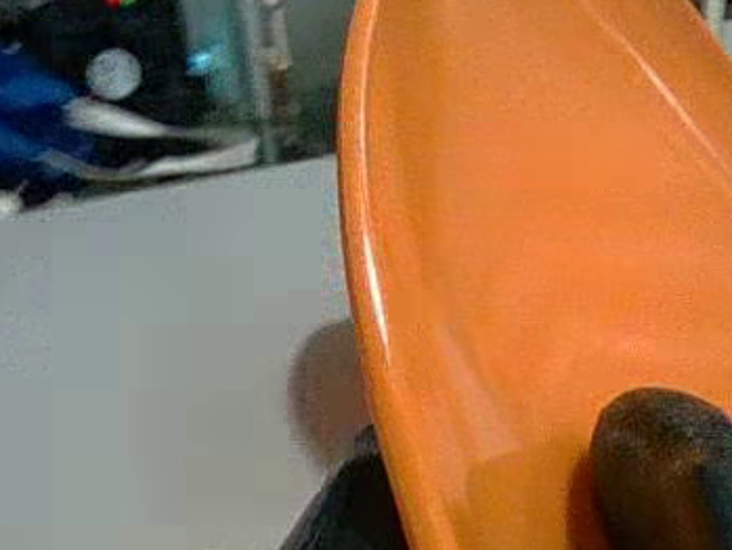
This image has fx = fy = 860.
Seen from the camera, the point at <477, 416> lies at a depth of 9.6 centimeters.
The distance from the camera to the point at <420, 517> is 6.6 centimeters.
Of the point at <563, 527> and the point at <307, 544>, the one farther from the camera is the point at <563, 527>.
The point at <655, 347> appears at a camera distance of 13.9 centimeters.
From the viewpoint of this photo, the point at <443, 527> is 6.6 centimeters away.
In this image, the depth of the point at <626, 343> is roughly 13.4 centimeters.
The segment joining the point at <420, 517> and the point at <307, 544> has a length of 1.0 centimeters.
